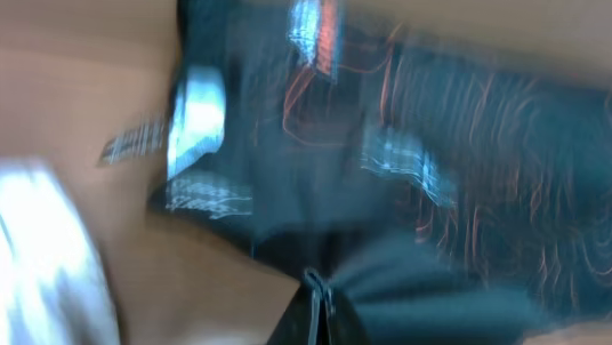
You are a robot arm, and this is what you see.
(1) So how far away from us is the surface at <576, 64> in this picture? (in mm) No need to be exact.
Solution: 535 mm.
(2) Please determine how far apart the surface at <118, 113> and the surface at <49, 78> are. (in mm) No need to be exact.
Solution: 96 mm.
(3) Camera-to-surface at <99, 294> range? (in mm) No need to be exact.
Solution: 410 mm.
(4) What distance separates the surface at <118, 113> from the camera? (in mm) No need to be exact.
Solution: 507 mm.
(5) What is the distance between the surface at <99, 294> and the surface at <178, 277>, measured point to point? (in mm) No need to be exact.
Solution: 84 mm.
(6) is the surface at <133, 130> further away than 1000 mm from cam
Answer yes or no.
Solution: No.
(7) Compute the depth of the surface at <150, 285> in camera coordinates. (in mm) No need to be exact.
Solution: 448 mm.
